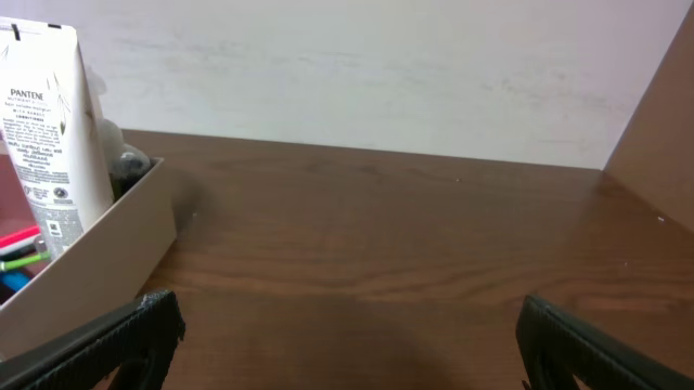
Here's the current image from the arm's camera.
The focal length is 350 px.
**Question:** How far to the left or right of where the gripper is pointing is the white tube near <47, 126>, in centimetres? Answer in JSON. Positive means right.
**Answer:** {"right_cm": -18.3}

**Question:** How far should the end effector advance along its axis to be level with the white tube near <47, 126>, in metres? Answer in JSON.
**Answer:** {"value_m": 0.138}

